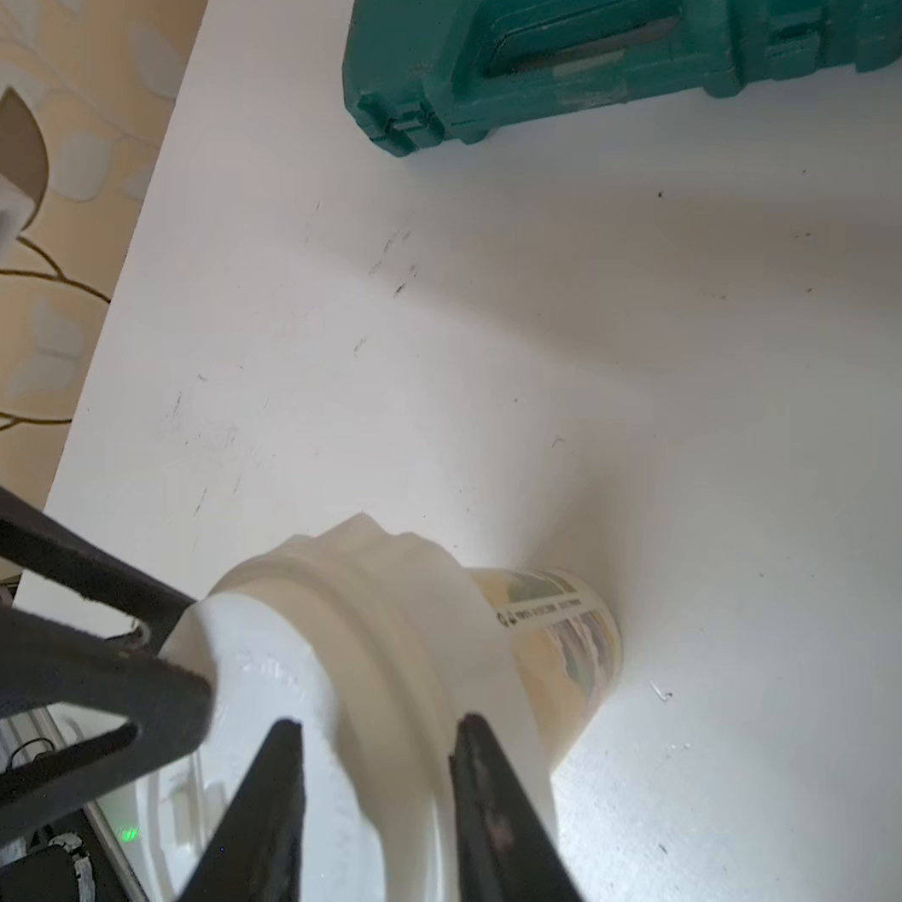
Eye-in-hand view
Input: What side-to-side motion aligns the claw with the green tool case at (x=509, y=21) (mm)? A rough figure will do. Don't use digits.
Output: Right: sixty-six millimetres
Input: What is the forward (approach-axis) distance from the jaw tips to the green tool case (mm)? A rough figure will do. Don't use digits.
Output: Two hundred sixty-eight millimetres
Input: In this wrist-cam shot, should you move up or down to point straight at the green tool case?
Output: Up
